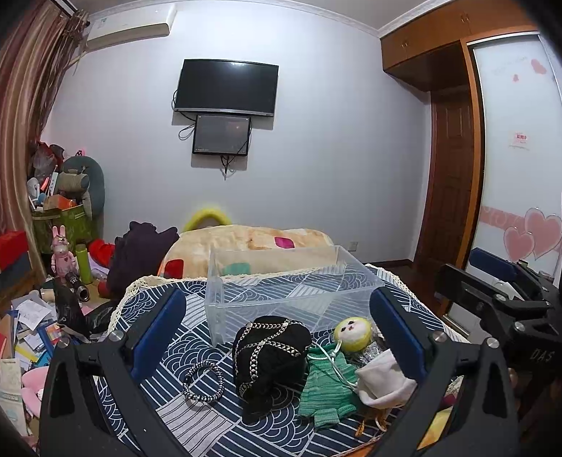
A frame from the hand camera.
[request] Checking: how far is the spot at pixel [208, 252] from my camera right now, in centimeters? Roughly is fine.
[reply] 77 cm from the camera.
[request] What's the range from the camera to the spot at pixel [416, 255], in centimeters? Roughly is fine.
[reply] That's 215 cm.
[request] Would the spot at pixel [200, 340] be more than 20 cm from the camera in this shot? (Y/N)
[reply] Y
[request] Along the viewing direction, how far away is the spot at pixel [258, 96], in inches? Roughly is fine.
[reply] Estimated at 55 in.
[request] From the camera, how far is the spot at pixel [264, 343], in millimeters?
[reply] About 191 mm from the camera.
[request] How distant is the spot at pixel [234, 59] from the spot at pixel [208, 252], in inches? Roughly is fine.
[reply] Approximately 58 in.
